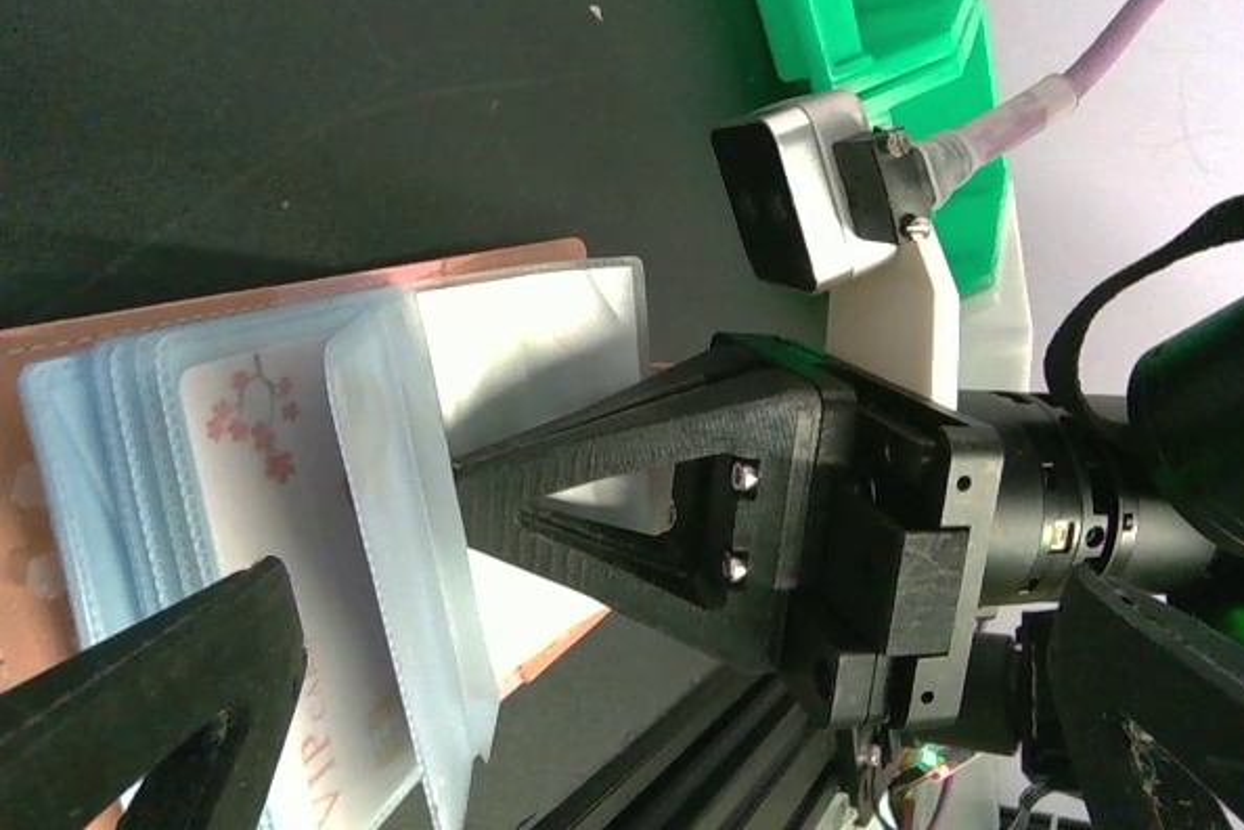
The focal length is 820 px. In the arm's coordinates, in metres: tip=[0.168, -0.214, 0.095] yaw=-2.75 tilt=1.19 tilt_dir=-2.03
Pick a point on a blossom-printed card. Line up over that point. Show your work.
Blossom-printed card: pixel (258, 409)
Spot straight below the gripper: (366, 592)
Gap right in the picture: about -0.013 m
Gap up in the picture: about 0.026 m
Picture right, in the arm's axes = (cos(yaw), sin(yaw)) = (cos(-2.75), sin(-2.75)) = (-0.924, -0.382)
Picture up, in the arm's axes = (-sin(yaw), cos(yaw)) = (0.382, -0.924)
Move = gap right * picture right + gap up * picture up = -0.013 * (-0.924, -0.382) + 0.026 * (0.382, -0.924) = (0.022, -0.019) m
Goal = tip + move = (0.168, -0.214) + (0.022, -0.019) = (0.190, -0.233) m
Length of the move = sqrt(0.022^2 + (-0.019)^2) = 0.029 m
Lined up already (within 0.02 m)? 0.029 >= 0.02, so no
